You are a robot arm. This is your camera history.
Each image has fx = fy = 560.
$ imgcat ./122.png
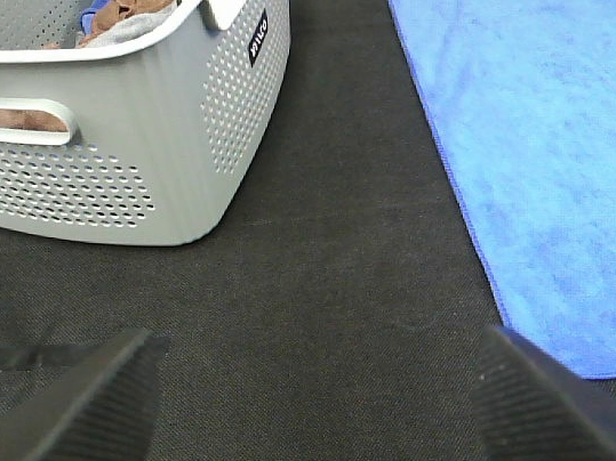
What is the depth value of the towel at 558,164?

Approximately 49.6 cm

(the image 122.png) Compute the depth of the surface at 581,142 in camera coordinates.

Approximately 51.2 cm

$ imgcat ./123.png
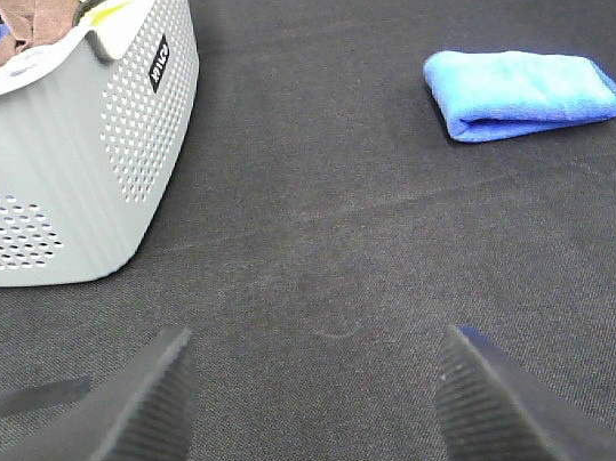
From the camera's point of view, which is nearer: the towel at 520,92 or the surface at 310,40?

The towel at 520,92

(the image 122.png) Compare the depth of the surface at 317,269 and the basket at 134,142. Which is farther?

The surface at 317,269

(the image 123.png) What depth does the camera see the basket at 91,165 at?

Approximately 38.8 cm

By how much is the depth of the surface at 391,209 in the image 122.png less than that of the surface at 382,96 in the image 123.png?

11.7 cm

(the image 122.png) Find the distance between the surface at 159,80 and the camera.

Approximately 35.0 cm

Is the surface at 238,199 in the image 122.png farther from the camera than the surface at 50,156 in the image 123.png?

Yep

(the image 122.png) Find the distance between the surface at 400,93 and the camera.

Approximately 57.6 cm

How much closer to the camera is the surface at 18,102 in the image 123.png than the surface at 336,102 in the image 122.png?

24.4 cm

